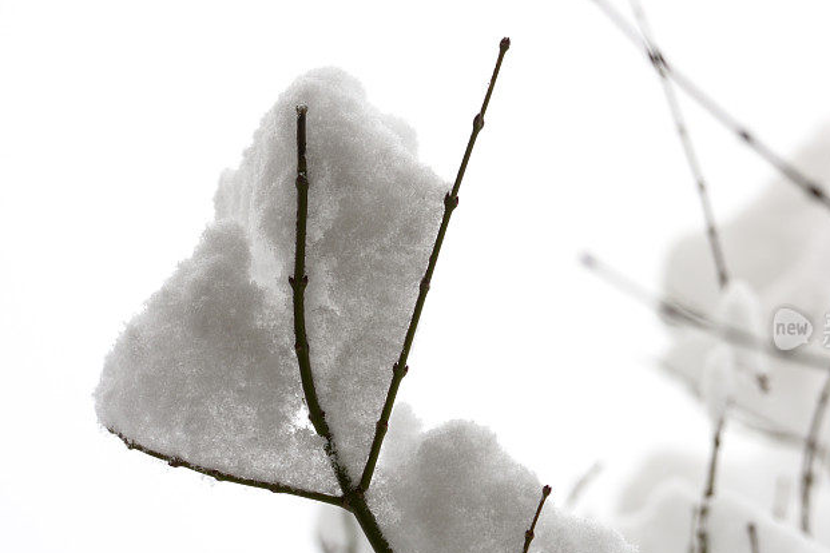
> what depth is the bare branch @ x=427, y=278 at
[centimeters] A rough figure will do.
About 36 centimeters
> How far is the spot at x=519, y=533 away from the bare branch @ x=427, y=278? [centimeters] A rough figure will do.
About 9 centimeters
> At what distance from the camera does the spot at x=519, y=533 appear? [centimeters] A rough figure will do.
About 37 centimeters
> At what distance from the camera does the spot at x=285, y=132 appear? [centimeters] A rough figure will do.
About 37 centimeters
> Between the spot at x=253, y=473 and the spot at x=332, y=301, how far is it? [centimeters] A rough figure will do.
About 6 centimeters
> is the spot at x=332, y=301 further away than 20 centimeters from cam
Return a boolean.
True
